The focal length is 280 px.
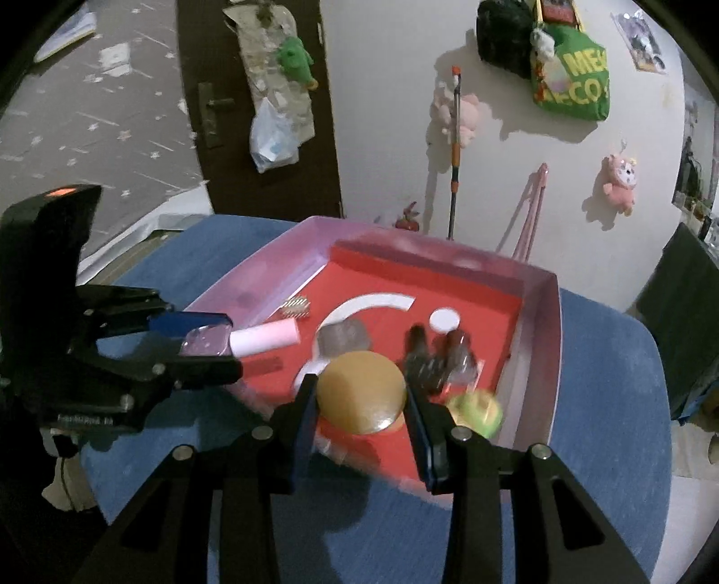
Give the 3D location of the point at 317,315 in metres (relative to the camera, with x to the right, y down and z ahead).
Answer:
(-0.049, 0.005, 0.314)

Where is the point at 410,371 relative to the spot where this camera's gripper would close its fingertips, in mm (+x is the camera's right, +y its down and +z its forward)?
(41, 14, 96)

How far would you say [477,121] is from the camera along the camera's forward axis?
89.4 centimetres

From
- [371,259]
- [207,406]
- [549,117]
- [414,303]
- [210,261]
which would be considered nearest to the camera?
[207,406]

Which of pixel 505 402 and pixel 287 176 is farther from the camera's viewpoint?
pixel 287 176

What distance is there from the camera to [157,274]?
1.434 ft

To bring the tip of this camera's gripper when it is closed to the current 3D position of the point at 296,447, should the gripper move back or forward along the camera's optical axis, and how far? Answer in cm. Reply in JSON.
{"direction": "back", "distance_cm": 5.3}

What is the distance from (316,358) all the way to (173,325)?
145mm

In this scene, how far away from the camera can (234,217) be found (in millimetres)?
583

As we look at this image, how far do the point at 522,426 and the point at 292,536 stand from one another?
19.9 cm

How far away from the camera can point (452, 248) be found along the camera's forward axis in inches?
11.17

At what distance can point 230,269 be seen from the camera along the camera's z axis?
0.411m

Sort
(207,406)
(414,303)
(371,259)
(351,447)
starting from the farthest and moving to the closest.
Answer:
1. (371,259)
2. (414,303)
3. (207,406)
4. (351,447)

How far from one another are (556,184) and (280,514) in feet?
4.445

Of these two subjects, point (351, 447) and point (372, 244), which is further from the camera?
point (372, 244)

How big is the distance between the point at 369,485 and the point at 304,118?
4.388 feet

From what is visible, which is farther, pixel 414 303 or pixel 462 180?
pixel 462 180

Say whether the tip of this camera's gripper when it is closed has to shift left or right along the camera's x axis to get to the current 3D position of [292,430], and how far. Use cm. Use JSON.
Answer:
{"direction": "left", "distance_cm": 2.3}

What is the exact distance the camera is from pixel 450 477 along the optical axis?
0.065 metres

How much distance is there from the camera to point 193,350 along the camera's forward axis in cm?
13.7

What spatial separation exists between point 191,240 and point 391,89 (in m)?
1.113

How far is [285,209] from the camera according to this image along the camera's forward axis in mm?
1207

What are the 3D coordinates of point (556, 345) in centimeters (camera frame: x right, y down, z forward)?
(15.3, 2.6, 17.5)

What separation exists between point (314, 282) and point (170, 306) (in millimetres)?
216

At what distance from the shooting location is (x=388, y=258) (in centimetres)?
33.5

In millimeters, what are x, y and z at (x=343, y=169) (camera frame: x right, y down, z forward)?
(-99, -808, 1421)

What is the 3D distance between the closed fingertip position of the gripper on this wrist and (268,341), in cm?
6.3
